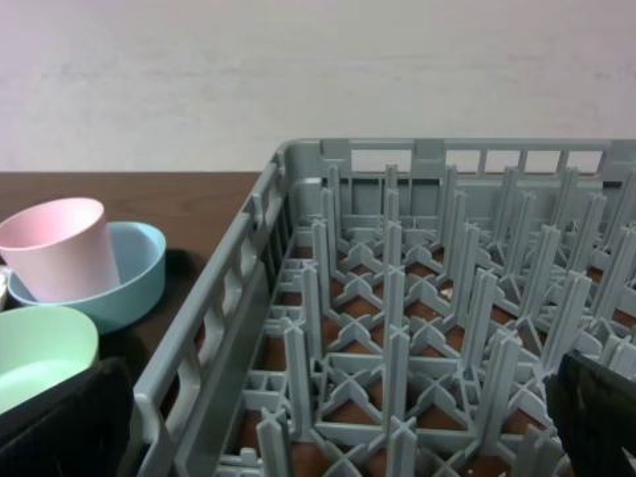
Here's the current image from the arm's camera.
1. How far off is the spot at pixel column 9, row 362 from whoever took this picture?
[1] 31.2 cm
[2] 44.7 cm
[1]
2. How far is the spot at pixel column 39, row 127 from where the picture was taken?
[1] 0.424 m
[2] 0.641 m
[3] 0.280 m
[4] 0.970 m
[2]
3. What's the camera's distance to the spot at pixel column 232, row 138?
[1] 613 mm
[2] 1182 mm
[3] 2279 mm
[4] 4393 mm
[1]
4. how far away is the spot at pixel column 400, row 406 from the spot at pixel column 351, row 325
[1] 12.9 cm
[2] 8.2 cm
[2]
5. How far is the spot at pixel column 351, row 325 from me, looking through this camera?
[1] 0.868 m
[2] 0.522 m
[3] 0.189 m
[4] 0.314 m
[4]
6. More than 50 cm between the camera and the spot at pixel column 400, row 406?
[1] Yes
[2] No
[2]
